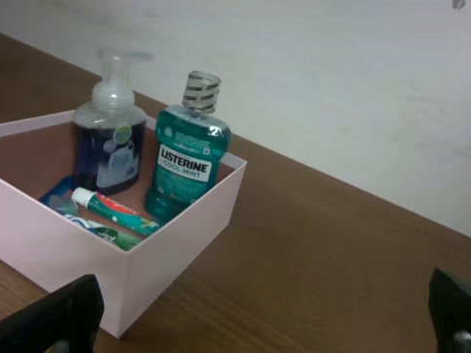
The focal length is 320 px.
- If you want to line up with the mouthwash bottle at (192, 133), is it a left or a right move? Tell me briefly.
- The mouthwash bottle at (192, 133)? left.
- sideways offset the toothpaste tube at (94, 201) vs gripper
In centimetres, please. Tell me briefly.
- Maybe 17.5cm left.
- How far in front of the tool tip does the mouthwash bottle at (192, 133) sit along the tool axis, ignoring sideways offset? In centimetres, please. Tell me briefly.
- 22.6cm along the approach axis.
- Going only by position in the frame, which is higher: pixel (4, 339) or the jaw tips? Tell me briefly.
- The jaw tips are higher in the frame.
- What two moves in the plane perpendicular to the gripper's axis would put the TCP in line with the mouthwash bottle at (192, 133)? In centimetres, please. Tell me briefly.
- The gripper should go 6.1cm left and 2.1cm down.
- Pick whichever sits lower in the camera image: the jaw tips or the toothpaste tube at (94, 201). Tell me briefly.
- In the camera image, the jaw tips appear lower than the toothpaste tube at (94, 201).
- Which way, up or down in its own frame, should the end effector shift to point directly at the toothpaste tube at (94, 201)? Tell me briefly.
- Move down.
